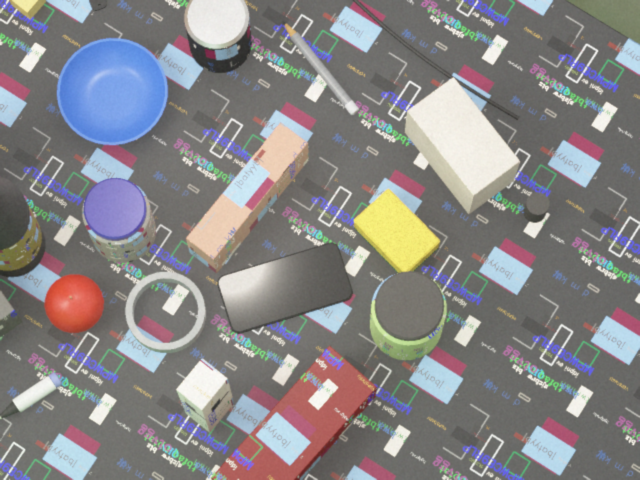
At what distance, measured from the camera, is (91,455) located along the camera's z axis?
2795 mm

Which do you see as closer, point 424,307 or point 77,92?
point 424,307

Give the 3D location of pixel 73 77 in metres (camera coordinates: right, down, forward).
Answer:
(-0.290, -0.191, 2.873)

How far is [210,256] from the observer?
2.760 m

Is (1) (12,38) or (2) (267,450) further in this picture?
(1) (12,38)

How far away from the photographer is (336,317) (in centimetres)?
282.8

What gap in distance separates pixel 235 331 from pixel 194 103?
27.9 cm

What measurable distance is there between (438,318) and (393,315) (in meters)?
0.050

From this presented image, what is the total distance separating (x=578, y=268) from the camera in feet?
9.313

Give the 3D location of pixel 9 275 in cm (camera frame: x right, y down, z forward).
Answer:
(-35.9, 4.1, 282.9)

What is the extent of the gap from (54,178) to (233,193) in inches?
9.10

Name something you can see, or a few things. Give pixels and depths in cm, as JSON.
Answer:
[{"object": "bowl", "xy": [112, 91], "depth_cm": 288.1}, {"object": "cylinder", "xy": [536, 207], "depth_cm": 280.9}]

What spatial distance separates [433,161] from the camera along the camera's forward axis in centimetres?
283.4

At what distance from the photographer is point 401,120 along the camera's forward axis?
2.877 metres

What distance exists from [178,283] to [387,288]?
0.270 meters

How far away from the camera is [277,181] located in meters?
2.783

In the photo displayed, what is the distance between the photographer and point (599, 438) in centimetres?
279.7
